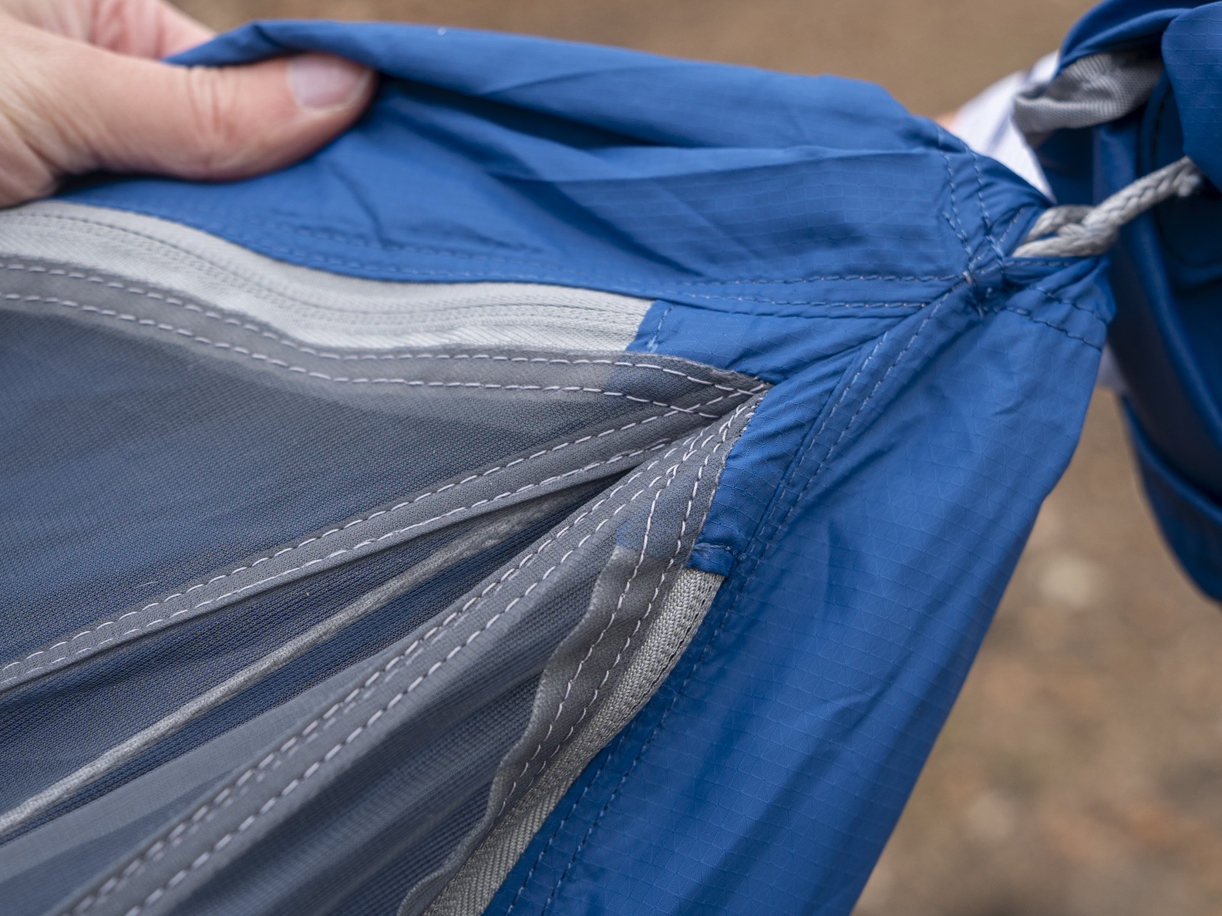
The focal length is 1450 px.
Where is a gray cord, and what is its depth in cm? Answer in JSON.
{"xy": [1109, 213], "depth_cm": 27.5}
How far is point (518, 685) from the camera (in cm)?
24.8
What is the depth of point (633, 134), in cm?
30.5
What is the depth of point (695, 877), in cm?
25.9
